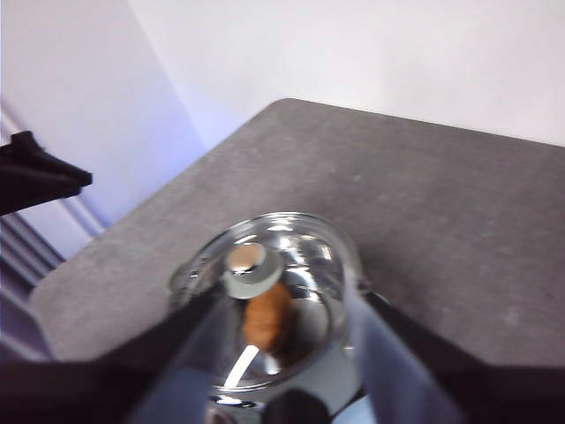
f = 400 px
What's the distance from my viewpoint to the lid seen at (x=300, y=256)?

542 millimeters

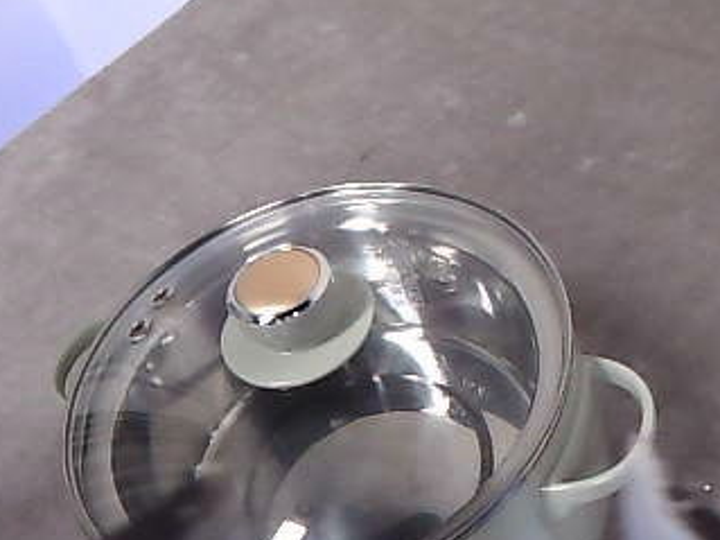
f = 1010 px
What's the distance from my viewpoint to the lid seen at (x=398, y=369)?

568 millimeters

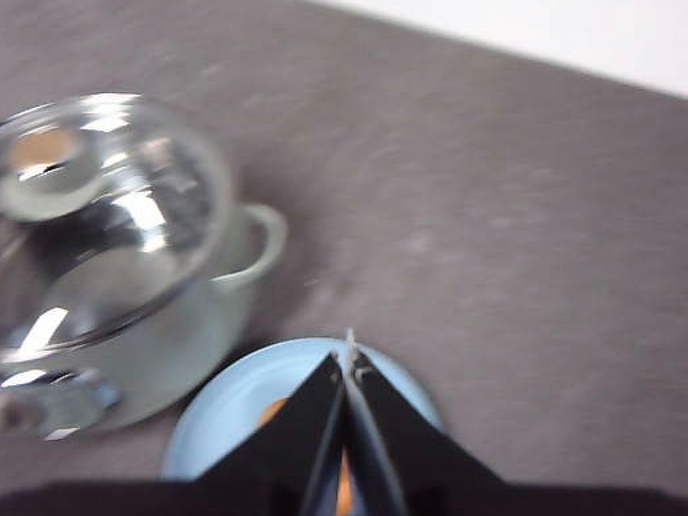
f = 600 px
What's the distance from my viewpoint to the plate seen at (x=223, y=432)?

468 millimeters

